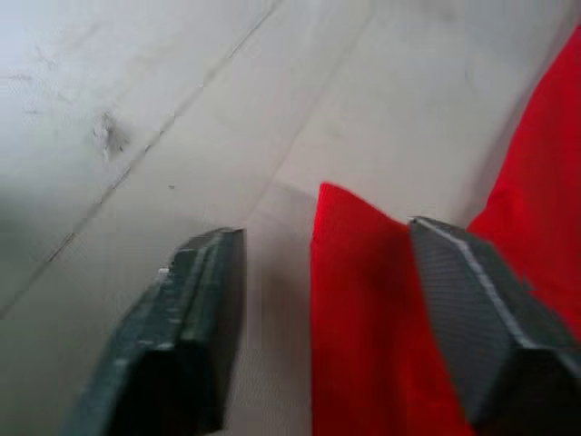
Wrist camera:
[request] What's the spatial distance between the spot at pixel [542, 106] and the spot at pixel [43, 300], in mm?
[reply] 190
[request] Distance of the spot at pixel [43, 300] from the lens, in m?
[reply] 0.089
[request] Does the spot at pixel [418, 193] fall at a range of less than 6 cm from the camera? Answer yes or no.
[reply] no
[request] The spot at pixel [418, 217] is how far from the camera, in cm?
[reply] 9.4
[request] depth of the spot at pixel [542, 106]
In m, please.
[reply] 0.147
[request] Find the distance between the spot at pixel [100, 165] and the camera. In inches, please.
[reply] 4.2
